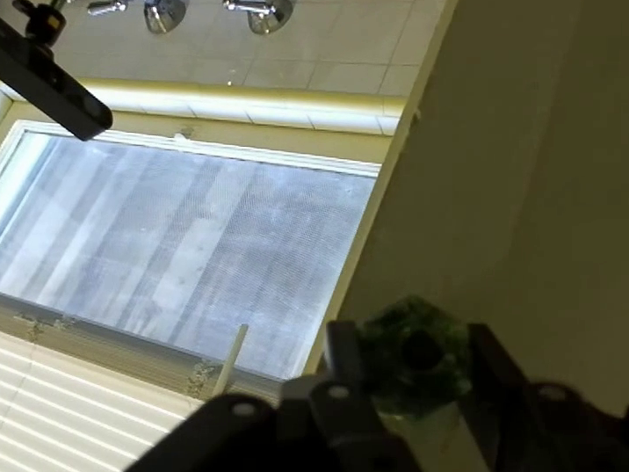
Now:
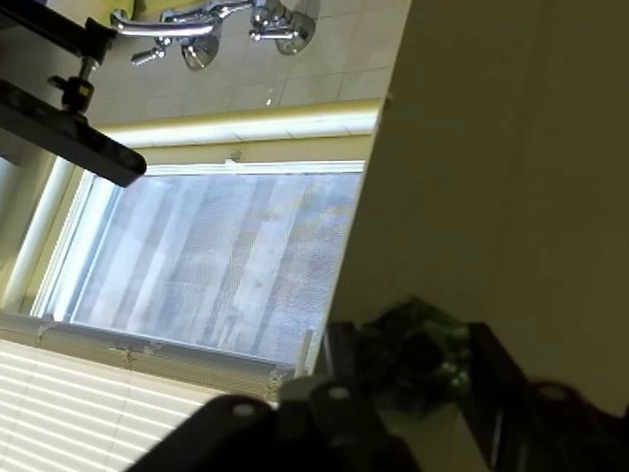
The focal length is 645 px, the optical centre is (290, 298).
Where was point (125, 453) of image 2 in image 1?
[15, 436]
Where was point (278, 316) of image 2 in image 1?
[205, 308]
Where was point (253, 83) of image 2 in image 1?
[217, 58]
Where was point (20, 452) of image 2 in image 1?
out of view
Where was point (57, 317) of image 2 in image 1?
out of view
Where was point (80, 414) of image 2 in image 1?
out of view
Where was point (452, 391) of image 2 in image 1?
on the gripper
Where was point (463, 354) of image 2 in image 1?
on the gripper
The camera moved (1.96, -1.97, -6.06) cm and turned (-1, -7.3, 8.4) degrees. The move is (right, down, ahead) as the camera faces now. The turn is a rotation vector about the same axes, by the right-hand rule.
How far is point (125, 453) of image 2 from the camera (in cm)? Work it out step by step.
Match in image 1: (15, 436)
Lens distortion: small
With the camera's turn undone = (15, 436) rotated by (1, 7.3, -8.4) degrees = (129, 450)
Disparity in x = 129 - 125 = 4 px, too small to triangulate
Depth by eye ~ 89.0 cm
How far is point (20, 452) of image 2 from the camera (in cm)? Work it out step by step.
Match in image 1: out of view, so can't triangulate
Depth by eye ~ 99.3 cm
